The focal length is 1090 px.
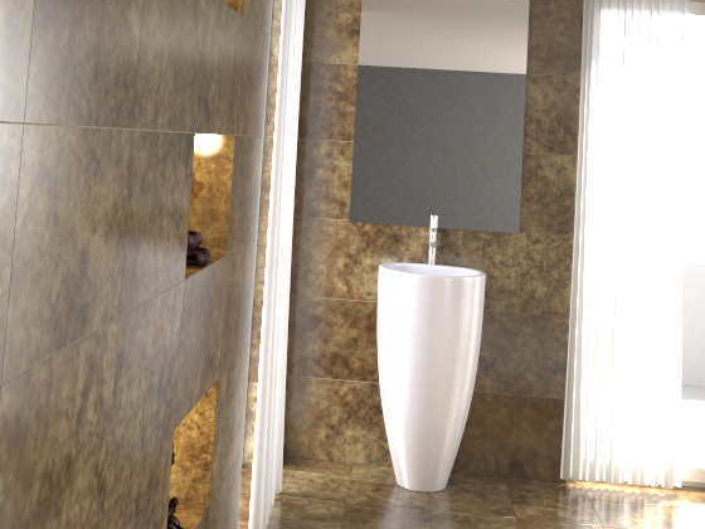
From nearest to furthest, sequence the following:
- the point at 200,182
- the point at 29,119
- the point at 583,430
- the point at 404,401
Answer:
the point at 29,119 → the point at 200,182 → the point at 404,401 → the point at 583,430

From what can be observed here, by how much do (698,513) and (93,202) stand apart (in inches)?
144

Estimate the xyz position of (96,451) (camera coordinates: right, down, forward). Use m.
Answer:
(-0.46, 0.33, 2.06)

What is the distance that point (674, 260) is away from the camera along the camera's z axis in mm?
4931

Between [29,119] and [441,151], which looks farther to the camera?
[441,151]

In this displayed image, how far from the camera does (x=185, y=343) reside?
278 cm

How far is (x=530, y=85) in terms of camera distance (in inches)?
194

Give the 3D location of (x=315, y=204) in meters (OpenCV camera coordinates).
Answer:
(-0.17, -0.28, 5.05)

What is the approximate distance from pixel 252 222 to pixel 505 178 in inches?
64.1

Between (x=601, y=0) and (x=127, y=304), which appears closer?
(x=127, y=304)

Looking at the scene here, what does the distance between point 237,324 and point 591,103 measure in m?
2.16

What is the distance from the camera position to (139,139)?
2.13 m

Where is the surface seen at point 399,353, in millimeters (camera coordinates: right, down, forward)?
(193, 352, 4690)

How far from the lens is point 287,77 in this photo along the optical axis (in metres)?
4.04

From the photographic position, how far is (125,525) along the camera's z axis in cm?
234

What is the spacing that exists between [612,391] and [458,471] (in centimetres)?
77

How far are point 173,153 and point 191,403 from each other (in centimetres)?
78

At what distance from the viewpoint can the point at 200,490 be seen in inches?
132

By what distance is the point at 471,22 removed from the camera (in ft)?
16.1

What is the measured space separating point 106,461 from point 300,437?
3062 millimetres

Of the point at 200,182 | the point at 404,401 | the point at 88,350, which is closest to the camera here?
the point at 88,350

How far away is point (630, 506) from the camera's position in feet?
15.9

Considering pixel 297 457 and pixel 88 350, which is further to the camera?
pixel 297 457
